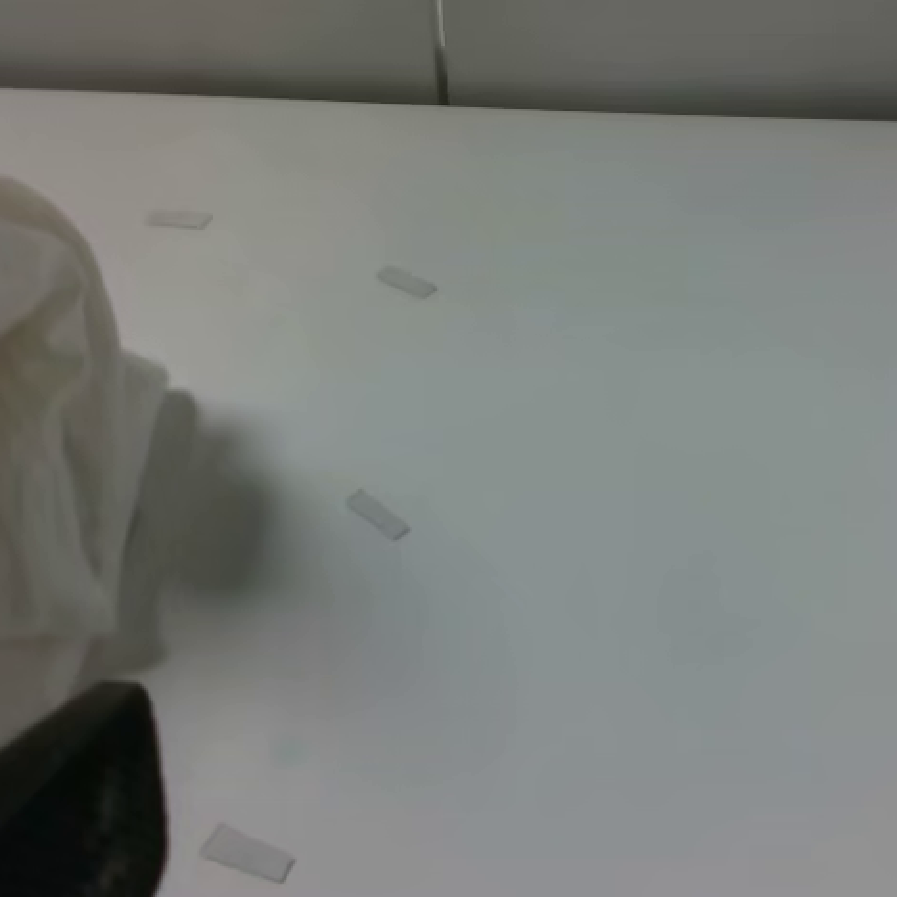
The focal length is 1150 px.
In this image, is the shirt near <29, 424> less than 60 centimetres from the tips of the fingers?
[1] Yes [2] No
1

